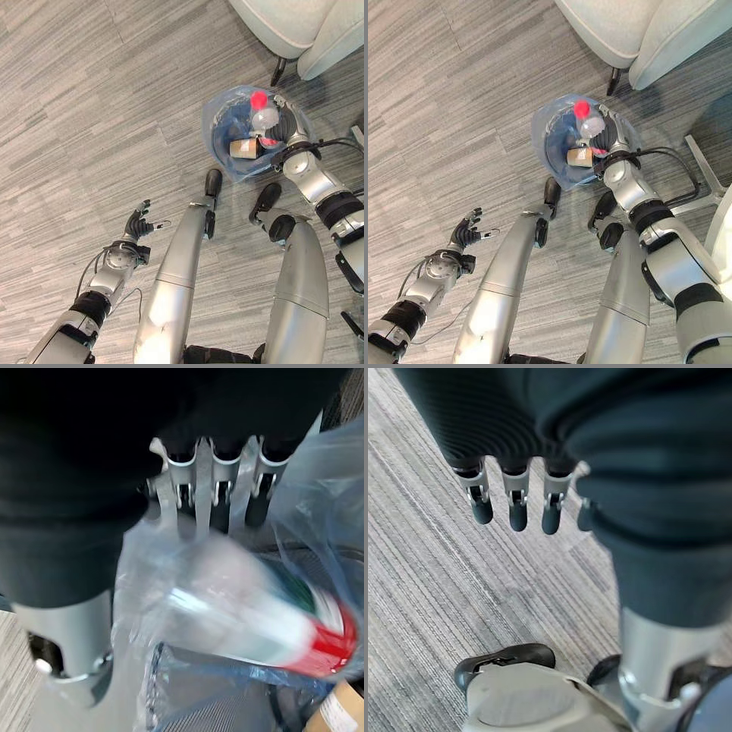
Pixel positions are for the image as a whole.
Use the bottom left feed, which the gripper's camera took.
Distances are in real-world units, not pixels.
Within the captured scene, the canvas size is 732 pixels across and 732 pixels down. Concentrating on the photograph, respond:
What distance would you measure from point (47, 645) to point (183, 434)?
0.07 metres

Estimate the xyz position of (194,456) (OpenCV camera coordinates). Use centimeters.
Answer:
(0.6, -4.7, 12.3)

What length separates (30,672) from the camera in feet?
2.37

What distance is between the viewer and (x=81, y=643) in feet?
0.23

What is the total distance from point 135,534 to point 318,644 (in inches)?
4.66

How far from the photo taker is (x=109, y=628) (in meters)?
0.08

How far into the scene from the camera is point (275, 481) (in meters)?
0.14

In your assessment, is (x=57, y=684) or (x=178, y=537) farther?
(x=178, y=537)

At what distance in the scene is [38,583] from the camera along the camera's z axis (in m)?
0.06

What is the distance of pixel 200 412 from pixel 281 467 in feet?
0.26

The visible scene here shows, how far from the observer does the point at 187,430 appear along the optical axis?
6.9 centimetres

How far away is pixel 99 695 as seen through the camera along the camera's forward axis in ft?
0.27

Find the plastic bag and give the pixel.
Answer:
(307, 496)

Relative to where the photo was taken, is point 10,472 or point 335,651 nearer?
point 10,472

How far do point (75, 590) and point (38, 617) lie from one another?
0.050 ft

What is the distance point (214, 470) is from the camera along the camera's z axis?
0.427 feet

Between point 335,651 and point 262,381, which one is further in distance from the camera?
point 335,651

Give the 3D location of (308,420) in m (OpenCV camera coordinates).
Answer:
(0.036, -0.036, 0.070)
